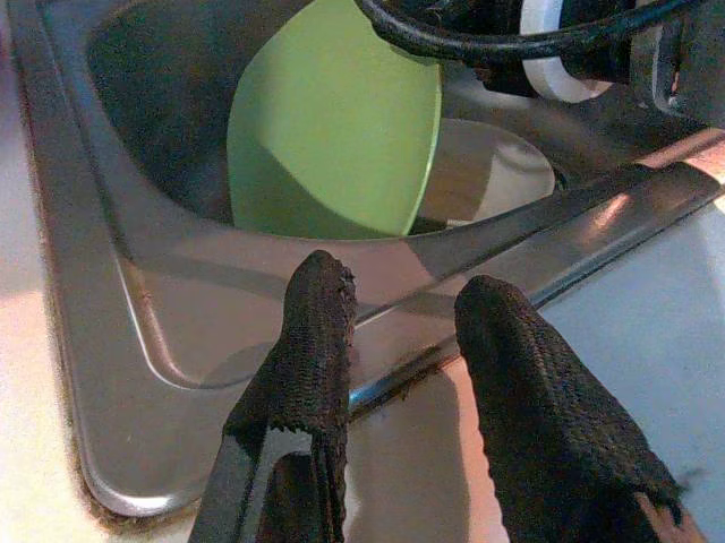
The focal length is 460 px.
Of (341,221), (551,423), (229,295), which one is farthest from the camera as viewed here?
(341,221)

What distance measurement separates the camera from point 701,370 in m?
0.123

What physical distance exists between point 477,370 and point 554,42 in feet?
0.300

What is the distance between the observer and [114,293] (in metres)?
0.133

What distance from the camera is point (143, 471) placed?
9.8 cm

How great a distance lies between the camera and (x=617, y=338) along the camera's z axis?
129 mm

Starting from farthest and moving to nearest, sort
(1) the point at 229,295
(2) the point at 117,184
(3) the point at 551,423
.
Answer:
(2) the point at 117,184, (1) the point at 229,295, (3) the point at 551,423

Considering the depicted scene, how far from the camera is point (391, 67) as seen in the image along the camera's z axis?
0.203 meters

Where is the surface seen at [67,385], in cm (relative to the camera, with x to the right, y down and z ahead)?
(-7.3, 2.7, 11.4)

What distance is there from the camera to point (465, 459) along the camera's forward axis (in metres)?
0.107

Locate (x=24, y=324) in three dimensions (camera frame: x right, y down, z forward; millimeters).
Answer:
(-100, 14, 135)

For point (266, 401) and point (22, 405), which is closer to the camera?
point (266, 401)

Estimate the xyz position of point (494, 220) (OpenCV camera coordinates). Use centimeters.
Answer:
(4.4, -1.9, 15.5)

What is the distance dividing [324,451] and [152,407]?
0.212ft

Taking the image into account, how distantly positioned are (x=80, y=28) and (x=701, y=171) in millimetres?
356

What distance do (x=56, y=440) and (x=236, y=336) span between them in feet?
0.157

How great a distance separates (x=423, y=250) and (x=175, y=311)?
0.248 ft

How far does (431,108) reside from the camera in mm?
190

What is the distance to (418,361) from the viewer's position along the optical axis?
0.117 metres

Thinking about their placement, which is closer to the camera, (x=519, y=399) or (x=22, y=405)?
(x=519, y=399)

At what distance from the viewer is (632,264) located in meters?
0.148

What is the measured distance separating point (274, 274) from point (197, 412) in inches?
1.82

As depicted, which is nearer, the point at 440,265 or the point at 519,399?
the point at 519,399
